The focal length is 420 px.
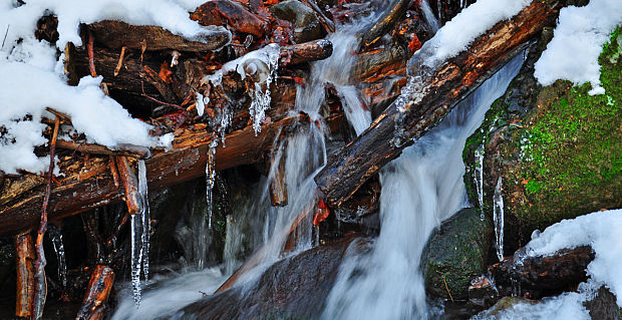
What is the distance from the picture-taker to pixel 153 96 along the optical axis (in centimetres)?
397

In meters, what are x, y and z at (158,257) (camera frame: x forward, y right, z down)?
(4.86, -1.77, 1.12)

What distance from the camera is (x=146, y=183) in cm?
354

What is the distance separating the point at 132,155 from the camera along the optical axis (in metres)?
3.27

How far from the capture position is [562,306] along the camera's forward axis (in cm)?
279

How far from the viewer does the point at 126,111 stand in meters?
3.35

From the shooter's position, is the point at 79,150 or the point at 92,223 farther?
the point at 92,223

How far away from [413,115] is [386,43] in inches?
53.5

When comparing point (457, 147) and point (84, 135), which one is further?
point (457, 147)

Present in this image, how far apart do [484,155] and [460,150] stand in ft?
2.14

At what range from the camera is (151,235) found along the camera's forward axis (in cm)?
468

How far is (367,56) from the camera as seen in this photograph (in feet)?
14.8

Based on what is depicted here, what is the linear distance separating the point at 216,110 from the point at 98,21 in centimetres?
114

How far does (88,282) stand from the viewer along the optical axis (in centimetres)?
399

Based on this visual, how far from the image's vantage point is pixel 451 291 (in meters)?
3.41

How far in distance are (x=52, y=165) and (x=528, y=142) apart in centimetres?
363

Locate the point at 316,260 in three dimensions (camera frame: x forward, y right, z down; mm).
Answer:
(3787, 50, 901)

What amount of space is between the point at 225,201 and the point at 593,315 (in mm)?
3515

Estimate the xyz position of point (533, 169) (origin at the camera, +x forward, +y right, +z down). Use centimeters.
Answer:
(335, 177, 7)

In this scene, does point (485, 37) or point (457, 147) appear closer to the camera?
point (485, 37)

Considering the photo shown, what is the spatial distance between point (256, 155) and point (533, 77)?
2580mm
